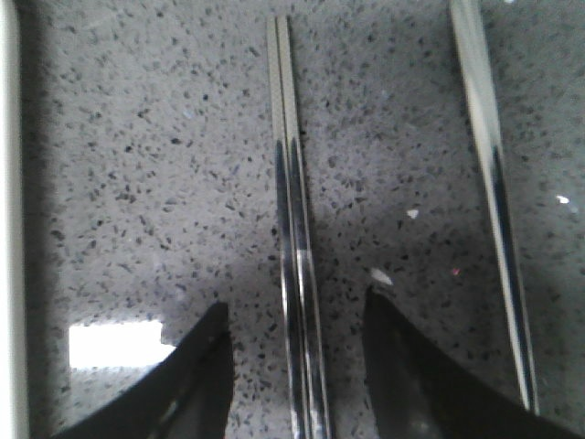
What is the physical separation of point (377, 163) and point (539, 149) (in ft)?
0.164

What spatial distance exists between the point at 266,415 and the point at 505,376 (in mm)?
75

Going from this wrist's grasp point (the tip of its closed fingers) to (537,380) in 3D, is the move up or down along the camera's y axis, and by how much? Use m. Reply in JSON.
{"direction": "down", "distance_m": 0.021}

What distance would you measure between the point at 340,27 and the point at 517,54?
56 mm

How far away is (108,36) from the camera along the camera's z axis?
0.491ft

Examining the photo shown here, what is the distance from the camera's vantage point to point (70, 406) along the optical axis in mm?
147

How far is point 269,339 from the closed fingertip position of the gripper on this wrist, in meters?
0.031

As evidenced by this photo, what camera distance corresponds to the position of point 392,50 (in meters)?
0.145

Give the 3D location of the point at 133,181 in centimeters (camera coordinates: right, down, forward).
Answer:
(-5.1, -0.9, 14.8)

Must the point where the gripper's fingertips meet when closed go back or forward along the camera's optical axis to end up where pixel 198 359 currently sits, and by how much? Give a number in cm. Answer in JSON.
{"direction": "back", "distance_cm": 3.2}

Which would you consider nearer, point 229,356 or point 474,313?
point 229,356

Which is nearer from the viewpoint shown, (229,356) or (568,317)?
(229,356)

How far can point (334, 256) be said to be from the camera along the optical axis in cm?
14.4

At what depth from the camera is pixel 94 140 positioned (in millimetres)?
149

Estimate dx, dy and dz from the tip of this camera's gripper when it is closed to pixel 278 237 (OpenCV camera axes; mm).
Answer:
(-7, -23, 28)

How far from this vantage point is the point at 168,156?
14.8cm

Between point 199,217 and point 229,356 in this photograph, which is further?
point 199,217

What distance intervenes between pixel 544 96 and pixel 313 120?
0.072m

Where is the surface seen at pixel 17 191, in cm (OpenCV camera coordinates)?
(-8.4, -0.5, 14.0)

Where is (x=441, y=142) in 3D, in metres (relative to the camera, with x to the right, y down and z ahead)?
(0.048, -0.021, 0.143)

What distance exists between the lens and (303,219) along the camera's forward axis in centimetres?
14.4

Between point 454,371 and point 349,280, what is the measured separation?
6.6cm

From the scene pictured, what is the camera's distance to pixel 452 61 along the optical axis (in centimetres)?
14.4

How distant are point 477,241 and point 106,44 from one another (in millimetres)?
136

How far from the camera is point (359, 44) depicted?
0.146m
